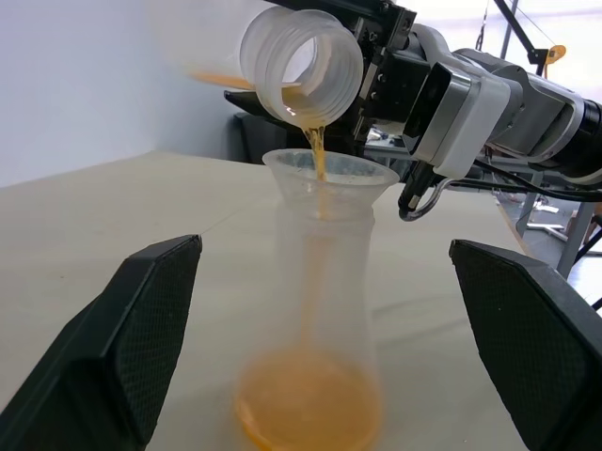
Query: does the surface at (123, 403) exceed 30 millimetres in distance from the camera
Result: yes
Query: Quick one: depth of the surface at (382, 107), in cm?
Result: 17.2 centimetres
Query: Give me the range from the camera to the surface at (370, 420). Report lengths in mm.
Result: 214 millimetres
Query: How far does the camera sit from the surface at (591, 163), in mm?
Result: 266 millimetres
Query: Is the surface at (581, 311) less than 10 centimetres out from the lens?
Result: yes
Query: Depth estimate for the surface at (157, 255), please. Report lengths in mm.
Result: 78 millimetres
